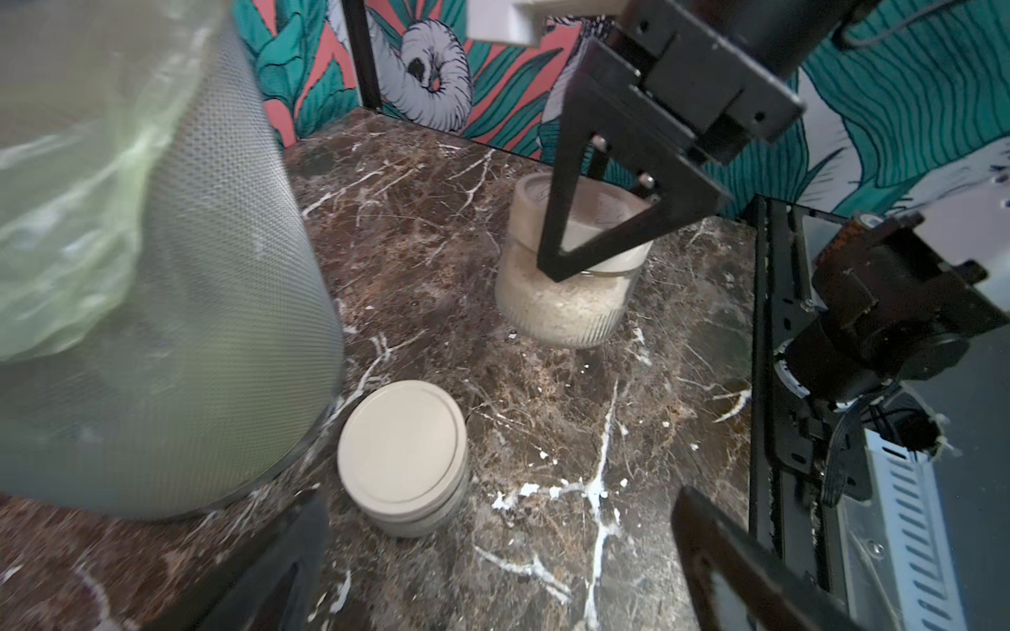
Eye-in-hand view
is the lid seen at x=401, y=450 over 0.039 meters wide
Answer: yes
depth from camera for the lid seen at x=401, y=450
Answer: 8.6 inches
